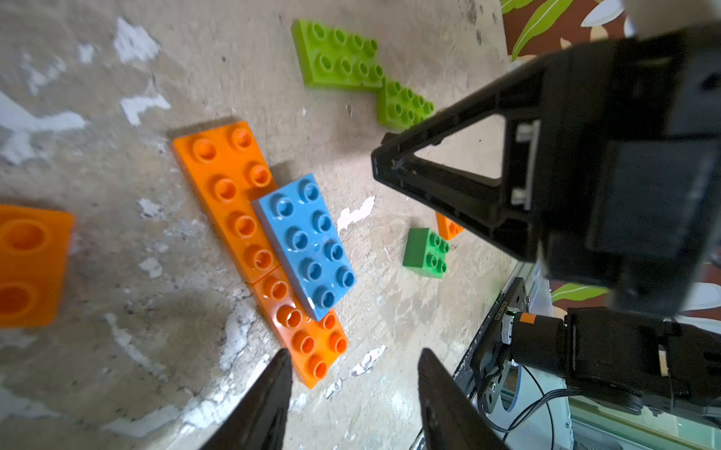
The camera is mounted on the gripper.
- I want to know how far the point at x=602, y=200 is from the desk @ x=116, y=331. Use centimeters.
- approx. 15.5cm
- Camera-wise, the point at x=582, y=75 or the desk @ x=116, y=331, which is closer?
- the point at x=582, y=75
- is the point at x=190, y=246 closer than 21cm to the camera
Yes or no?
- yes
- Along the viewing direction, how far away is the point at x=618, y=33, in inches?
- approx. 15.7in
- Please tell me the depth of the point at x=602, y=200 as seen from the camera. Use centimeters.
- approx. 6.1cm
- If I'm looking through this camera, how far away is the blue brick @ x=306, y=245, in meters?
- approx. 0.122m
